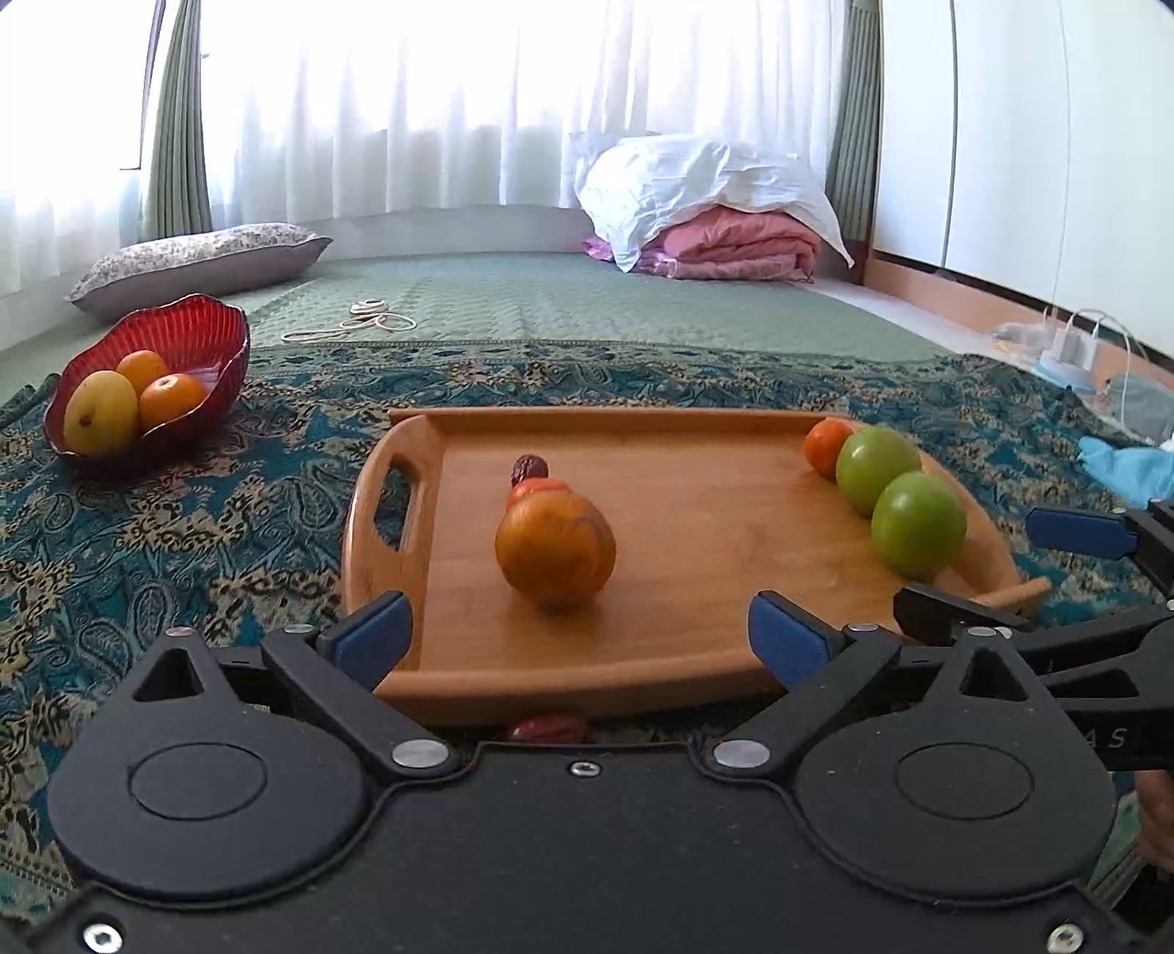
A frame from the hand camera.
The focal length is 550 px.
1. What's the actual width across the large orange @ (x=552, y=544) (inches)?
Somewhere near 1.9 inches.
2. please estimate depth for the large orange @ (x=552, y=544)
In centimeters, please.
About 21.8 centimeters.
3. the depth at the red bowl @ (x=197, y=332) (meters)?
It's roughly 0.435 meters from the lens.
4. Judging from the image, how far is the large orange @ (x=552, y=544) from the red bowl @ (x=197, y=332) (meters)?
0.459 meters
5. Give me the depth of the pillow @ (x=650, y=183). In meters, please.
It's 1.291 meters away.
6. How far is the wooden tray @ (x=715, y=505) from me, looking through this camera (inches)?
13.0 inches, roughly.
